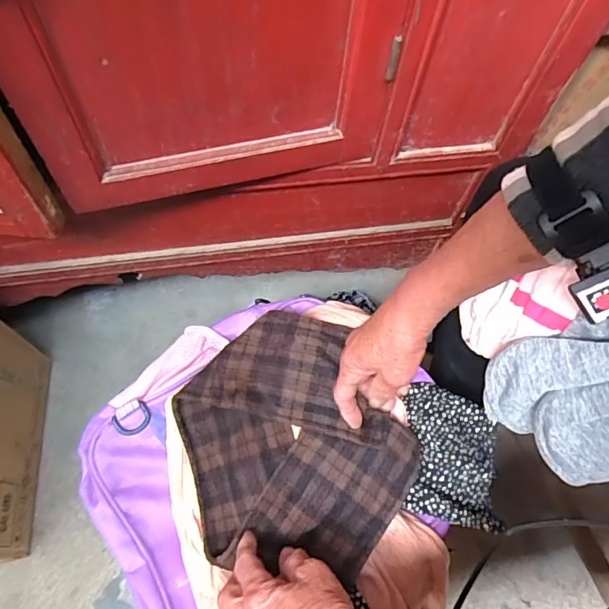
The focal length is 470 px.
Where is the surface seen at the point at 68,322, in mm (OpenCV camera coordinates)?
(-423, 33, 837)

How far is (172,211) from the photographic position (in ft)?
1.851

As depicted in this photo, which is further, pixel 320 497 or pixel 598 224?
pixel 320 497

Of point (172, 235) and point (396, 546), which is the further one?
point (172, 235)

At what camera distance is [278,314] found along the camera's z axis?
0.505 metres

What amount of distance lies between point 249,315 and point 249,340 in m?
0.073

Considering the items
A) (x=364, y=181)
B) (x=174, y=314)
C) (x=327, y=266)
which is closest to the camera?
(x=364, y=181)

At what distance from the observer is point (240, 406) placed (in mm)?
452

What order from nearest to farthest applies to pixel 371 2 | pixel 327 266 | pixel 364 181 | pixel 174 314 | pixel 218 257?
pixel 371 2 → pixel 364 181 → pixel 218 257 → pixel 327 266 → pixel 174 314

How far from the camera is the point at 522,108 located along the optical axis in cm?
49.4

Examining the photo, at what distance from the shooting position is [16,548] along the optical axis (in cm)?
63.8

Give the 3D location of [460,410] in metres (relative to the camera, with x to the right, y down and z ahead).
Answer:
(0.164, 0.111, 0.490)

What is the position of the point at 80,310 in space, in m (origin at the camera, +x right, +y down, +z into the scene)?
(-0.408, 0.011, 0.851)

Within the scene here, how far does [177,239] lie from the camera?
61.2 cm

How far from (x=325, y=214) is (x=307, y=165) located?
0.112 metres

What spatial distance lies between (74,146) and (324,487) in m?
0.373

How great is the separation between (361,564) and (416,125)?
0.433 meters

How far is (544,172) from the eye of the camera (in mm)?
297

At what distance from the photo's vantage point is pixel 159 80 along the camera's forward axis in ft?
1.240

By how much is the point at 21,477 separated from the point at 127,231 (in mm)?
390

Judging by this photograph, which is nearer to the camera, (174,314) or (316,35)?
(316,35)

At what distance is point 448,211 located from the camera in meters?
0.658

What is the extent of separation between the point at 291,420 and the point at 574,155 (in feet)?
1.037
